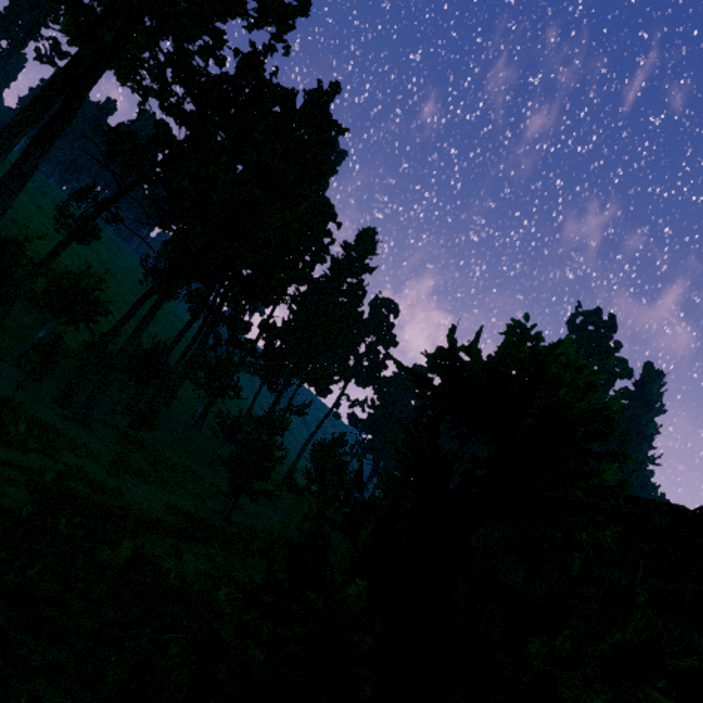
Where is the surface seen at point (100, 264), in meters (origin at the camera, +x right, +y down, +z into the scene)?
(-40.48, -14.10, 80.16)

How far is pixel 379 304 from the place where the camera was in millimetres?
71380

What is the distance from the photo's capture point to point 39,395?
32279mm

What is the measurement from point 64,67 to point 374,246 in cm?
3828

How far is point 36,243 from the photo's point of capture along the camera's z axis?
199 ft

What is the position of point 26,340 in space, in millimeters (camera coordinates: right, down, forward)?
(-29628, -997, 45549)

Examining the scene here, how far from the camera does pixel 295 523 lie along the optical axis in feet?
4.80

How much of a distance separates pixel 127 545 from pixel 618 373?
275 ft

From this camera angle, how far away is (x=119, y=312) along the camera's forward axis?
238 ft

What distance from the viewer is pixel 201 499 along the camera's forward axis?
103ft

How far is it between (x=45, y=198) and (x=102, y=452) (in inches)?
2851

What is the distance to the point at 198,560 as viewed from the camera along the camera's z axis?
1179 cm

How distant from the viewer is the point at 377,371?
6830 cm

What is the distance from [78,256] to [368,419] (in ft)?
163

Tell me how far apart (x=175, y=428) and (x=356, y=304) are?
27.4m

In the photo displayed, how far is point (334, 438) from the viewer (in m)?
44.1

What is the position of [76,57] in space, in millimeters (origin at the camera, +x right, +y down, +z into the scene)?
(-19963, -21485, 36354)
